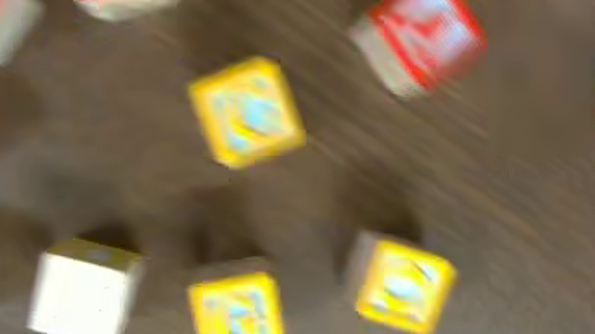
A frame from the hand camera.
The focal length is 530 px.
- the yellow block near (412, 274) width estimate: 33 millimetres
